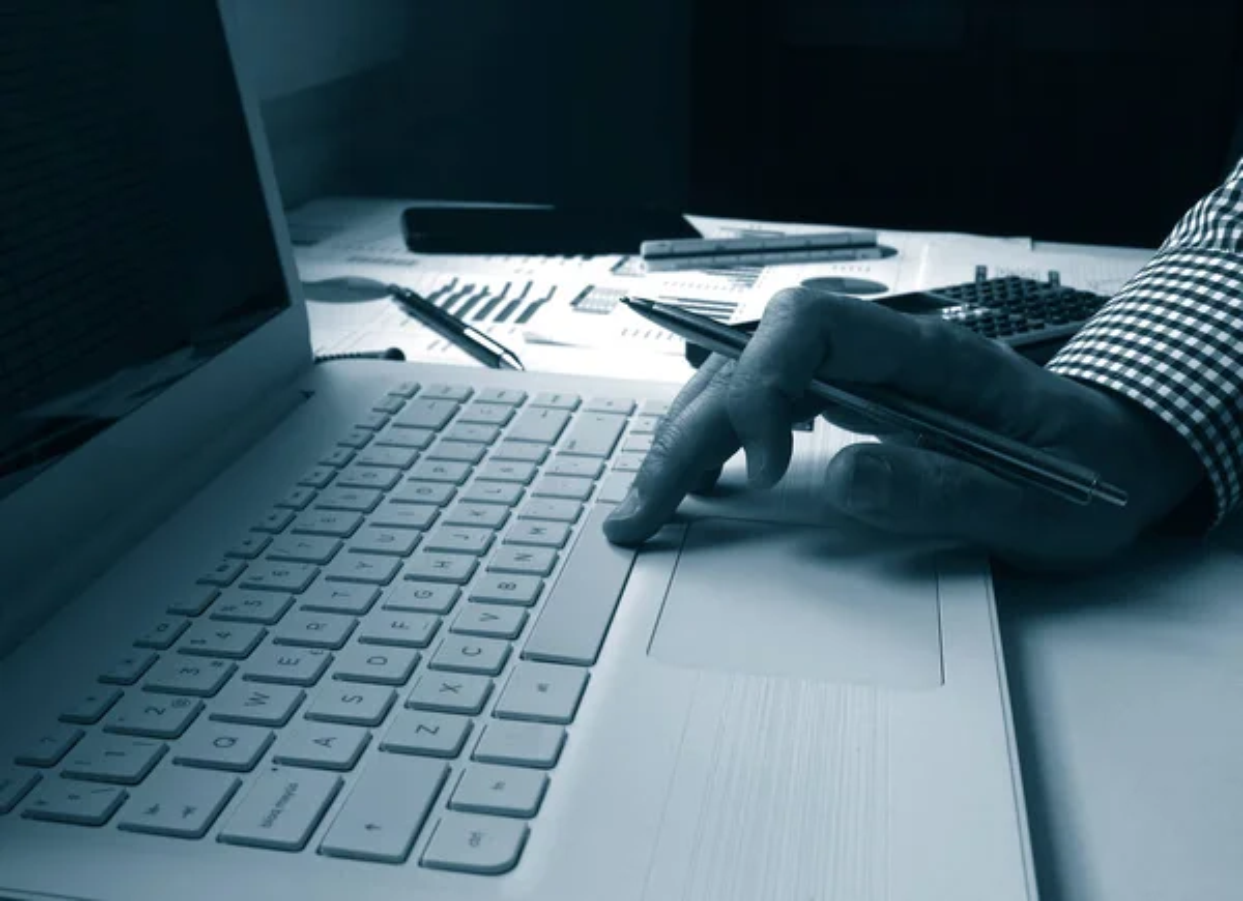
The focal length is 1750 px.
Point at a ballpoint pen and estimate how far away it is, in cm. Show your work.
Pixel: (908, 415)
Opposite edges: (626, 299), (1123, 502)
Apparent size = √((1123 - 626)² + (502 - 299)²) = 537 px
True size ≈ 13.7 cm
Depth = focal length · true size / apparent size = 1750 · 13.7 / 537 = 44.6 cm
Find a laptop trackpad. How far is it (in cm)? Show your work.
Pixel: (802, 605)
Opposite edges: (670, 591), (939, 620)
Apparent size = √((939 - 670)² + (620 - 591)²) = 271 px
True size ≈ 6.6 cm
Depth = focal length · true size / apparent size = 1750 · 6.6 / 271 = 42.6 cm
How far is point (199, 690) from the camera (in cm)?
38.7
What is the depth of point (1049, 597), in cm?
44.9
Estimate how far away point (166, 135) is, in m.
0.481
